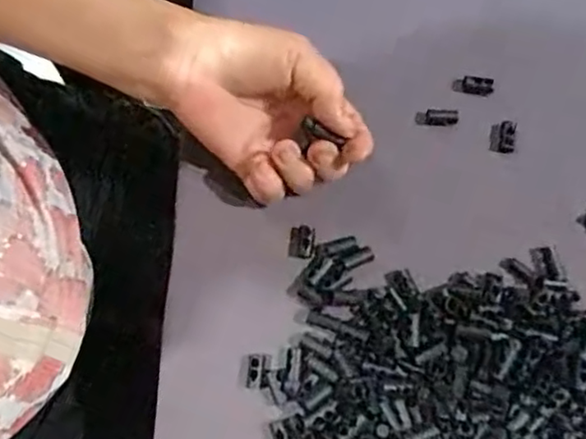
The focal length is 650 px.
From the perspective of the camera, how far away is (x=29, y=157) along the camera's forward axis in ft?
1.253

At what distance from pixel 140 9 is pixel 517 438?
0.299 metres

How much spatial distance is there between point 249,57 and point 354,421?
194mm

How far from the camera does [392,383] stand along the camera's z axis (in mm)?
350

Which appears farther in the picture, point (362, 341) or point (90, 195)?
point (90, 195)

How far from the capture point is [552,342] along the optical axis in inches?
14.33

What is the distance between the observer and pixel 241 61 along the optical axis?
1.099 feet

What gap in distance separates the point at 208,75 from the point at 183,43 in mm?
21

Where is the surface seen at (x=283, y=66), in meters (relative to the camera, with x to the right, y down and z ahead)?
(-0.005, -0.079, 0.336)

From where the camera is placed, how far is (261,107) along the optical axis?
14.44 inches

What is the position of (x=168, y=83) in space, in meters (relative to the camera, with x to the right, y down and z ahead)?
(-0.066, -0.072, 0.342)

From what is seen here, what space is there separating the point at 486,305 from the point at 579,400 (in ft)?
0.220

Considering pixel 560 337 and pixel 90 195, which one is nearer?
pixel 560 337

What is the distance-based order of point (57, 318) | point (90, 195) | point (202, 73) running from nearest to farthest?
point (202, 73) → point (57, 318) → point (90, 195)

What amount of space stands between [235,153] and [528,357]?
0.192 meters

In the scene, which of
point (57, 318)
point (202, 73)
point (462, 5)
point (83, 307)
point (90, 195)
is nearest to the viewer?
point (202, 73)

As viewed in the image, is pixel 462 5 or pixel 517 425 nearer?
pixel 517 425

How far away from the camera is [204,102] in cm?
34.6

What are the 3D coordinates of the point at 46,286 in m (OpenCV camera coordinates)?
(-0.144, 0.039, 0.372)

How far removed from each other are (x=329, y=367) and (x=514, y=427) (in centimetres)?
10.0

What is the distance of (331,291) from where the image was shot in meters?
0.365

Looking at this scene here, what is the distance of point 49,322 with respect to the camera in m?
0.370

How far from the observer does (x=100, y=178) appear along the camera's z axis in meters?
0.482
